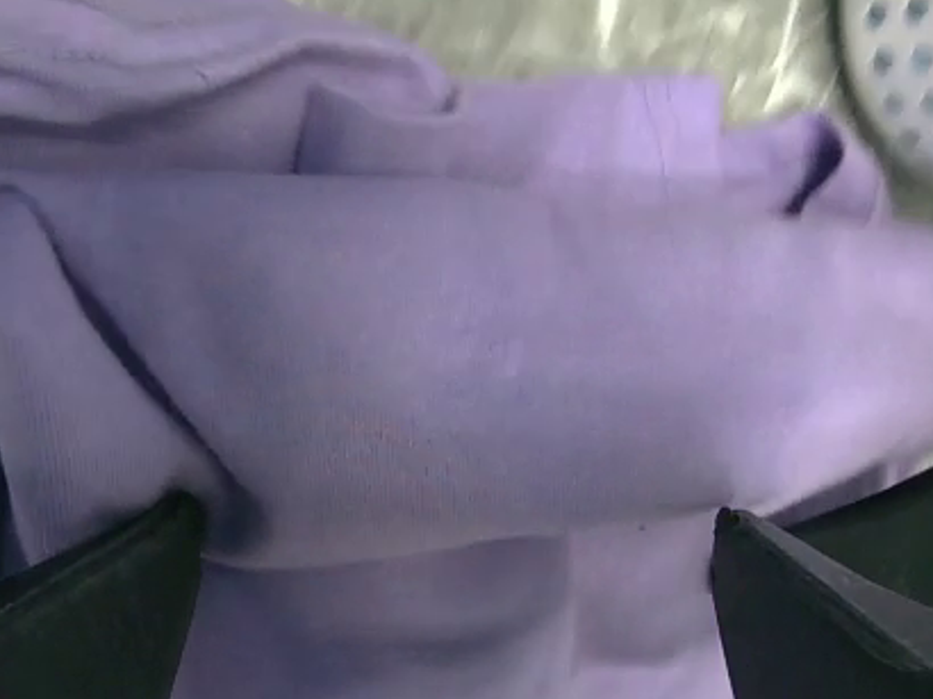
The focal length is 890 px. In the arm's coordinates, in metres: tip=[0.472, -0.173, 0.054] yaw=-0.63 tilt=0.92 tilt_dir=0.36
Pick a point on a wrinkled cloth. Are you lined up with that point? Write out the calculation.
Wrinkled cloth: at (130, 228)
Spot straight below the gripper: (452, 523)
Offset right in the picture ≈ -0.048 m
Offset up in the picture ≈ 0.047 m
Picture right, in the arm's axes = (cos(yaw), sin(yaw)) = (cos(-0.63), sin(-0.63)) = (0.808, -0.589)
Picture up, in the arm's axes = (-sin(yaw), cos(yaw)) = (0.589, 0.808)
Move = offset right · picture right + offset up · picture up = -0.048 · (0.808, -0.589) + 0.047 · (0.589, 0.808) = (-0.011, 0.066) m
Goal = tip + move = (0.472, -0.173) + (-0.011, 0.066) = (0.461, -0.107) m
Length of the move = √((-0.011)² + 0.066²) = 0.067 m
Lined up (within 0.02 m)? 0.067 ≥ 0.02, so no
